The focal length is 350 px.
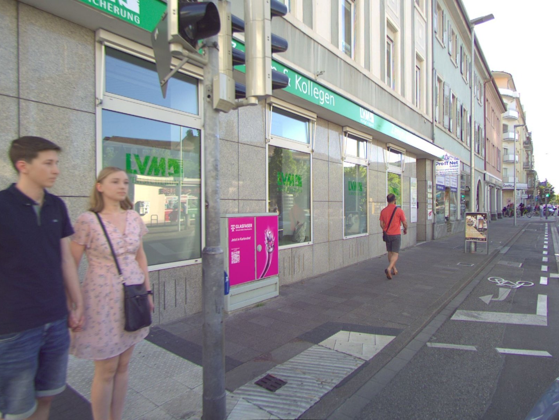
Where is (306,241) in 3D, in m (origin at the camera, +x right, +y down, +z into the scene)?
(0.54, 0.60, 6.94)

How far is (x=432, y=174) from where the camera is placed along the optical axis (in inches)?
565

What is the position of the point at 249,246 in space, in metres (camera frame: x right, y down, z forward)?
(-0.44, 0.52, 5.16)

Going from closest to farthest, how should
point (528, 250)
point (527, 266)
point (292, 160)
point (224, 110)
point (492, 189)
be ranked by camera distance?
point (224, 110) < point (292, 160) < point (527, 266) < point (528, 250) < point (492, 189)

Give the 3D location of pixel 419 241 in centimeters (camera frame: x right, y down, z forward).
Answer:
(528, 113, 1290)

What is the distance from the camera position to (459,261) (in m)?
8.97

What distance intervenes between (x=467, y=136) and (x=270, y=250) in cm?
1956

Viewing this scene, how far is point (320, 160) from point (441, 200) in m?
12.7

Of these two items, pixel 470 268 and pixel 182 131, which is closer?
pixel 182 131

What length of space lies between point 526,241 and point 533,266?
6539 mm

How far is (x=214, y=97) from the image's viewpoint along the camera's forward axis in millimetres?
2466

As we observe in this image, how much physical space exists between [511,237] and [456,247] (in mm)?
5353

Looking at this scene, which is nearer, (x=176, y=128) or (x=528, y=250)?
(x=176, y=128)

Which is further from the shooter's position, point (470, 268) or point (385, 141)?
point (385, 141)

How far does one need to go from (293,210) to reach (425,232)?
28.0 feet

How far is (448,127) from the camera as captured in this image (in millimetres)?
16270

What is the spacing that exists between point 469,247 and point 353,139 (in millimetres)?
5542

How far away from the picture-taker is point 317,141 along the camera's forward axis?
7.25 metres

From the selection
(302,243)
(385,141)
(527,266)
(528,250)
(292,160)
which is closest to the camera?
(302,243)

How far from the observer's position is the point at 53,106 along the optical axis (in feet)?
11.3

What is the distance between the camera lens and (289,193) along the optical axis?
7.56 m

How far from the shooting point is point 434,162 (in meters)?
14.4

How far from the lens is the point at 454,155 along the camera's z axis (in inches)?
667
